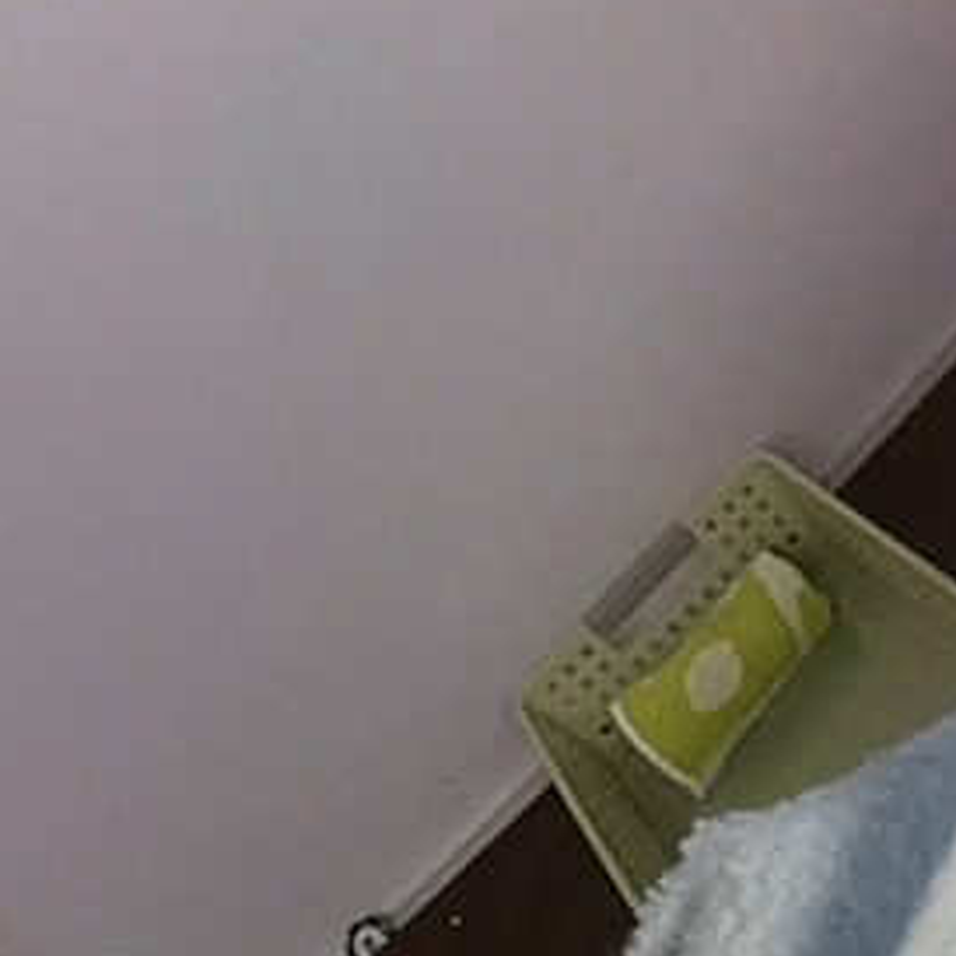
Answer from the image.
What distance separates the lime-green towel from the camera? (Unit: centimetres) 62.6 cm
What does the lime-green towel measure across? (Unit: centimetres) 5.6 cm
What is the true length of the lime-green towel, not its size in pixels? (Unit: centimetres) 12.9 cm
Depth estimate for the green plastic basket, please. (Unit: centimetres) 60.9 cm
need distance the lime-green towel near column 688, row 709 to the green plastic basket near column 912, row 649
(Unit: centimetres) 12.5 cm
